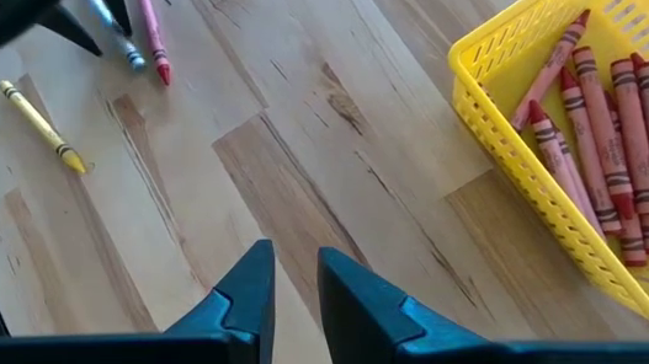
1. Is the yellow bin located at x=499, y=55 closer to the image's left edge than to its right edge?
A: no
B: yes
A: no
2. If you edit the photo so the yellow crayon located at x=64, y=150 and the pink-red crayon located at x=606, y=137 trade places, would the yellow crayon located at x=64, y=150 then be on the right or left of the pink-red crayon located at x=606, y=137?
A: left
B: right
B: right
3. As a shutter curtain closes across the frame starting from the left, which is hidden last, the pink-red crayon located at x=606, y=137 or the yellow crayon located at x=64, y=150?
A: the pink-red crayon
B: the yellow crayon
A: the pink-red crayon
